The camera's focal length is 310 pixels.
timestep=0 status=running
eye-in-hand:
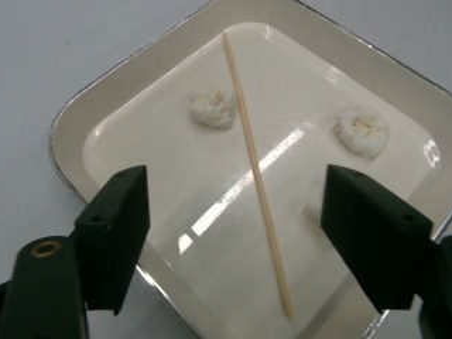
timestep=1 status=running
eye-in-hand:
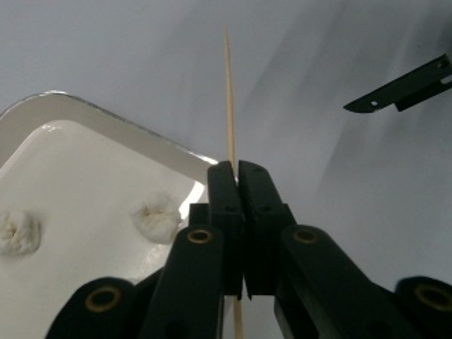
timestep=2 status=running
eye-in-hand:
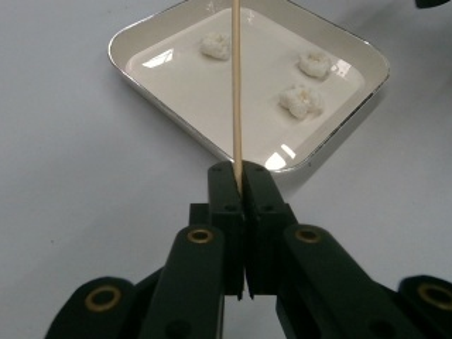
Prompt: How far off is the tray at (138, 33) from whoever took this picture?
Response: Maybe 21.0cm.

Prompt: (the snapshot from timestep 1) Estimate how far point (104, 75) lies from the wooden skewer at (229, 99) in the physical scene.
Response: Estimated: 8.4cm.

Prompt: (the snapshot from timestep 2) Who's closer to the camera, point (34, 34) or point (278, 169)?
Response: Point (278, 169), it seems.

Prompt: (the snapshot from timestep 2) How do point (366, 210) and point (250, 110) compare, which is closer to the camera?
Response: The nearer one is point (366, 210).

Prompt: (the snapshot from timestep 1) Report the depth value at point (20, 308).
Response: Depth: 13.9cm.

